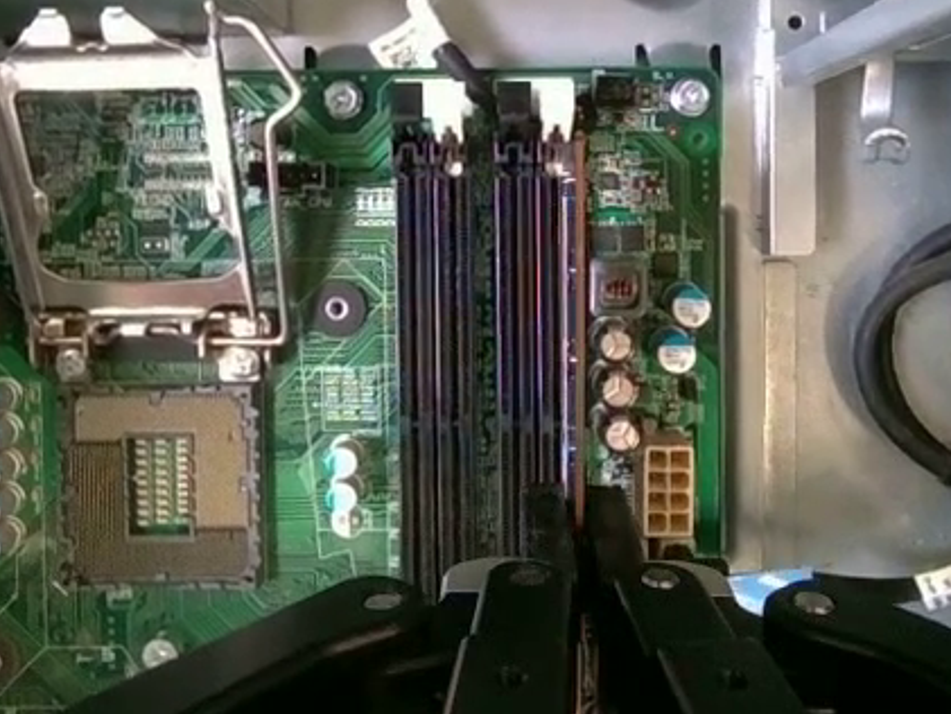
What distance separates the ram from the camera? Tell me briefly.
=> Somewhere near 7.0 inches.
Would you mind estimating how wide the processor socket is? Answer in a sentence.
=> I'd estimate 1.6 inches.
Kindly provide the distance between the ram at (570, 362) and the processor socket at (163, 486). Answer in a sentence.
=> They're about 3.5 inches apart.
